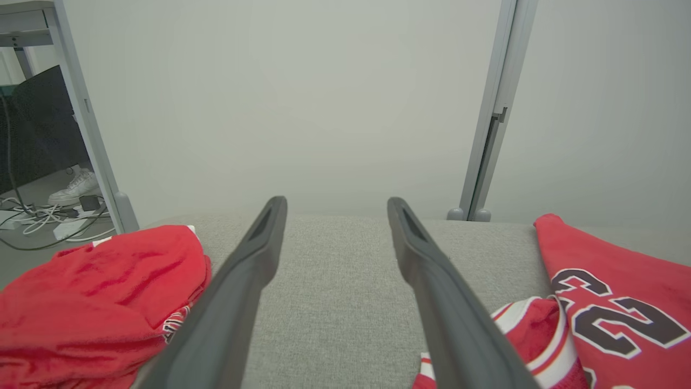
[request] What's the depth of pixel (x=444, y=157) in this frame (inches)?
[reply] I'd estimate 25.2 inches.
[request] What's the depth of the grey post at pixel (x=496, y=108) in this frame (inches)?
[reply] I'd estimate 23.3 inches.
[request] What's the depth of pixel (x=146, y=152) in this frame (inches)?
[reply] I'd estimate 27.6 inches.
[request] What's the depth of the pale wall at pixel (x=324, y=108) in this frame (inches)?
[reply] I'd estimate 24.3 inches.
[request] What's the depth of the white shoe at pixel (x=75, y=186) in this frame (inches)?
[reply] I'd estimate 43.9 inches.
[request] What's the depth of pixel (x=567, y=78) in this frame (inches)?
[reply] I'd estimate 21.5 inches.
